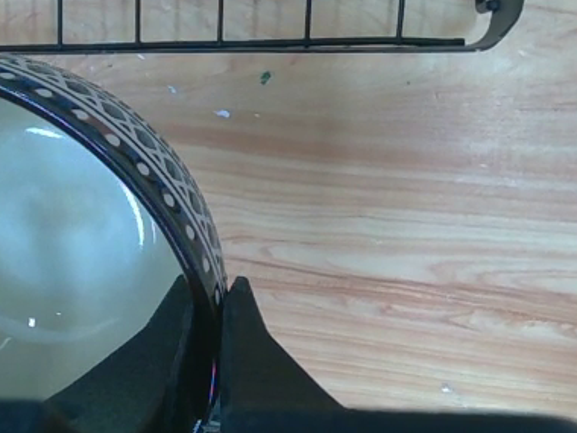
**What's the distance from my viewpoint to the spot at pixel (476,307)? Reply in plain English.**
The camera is separated from the spot at pixel (476,307) by 30.0 centimeters.

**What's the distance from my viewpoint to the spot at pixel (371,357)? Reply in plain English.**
The camera is separated from the spot at pixel (371,357) by 31.5 centimeters.

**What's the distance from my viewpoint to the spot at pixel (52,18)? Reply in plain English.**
The camera is separated from the spot at pixel (52,18) by 29.5 centimeters.

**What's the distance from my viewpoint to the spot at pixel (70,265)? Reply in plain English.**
The camera is separated from the spot at pixel (70,265) by 17.7 centimeters.

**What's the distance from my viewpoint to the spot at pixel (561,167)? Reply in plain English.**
The camera is separated from the spot at pixel (561,167) by 28.0 centimeters.

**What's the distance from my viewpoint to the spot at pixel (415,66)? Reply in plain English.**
The camera is separated from the spot at pixel (415,66) by 27.8 centimeters.

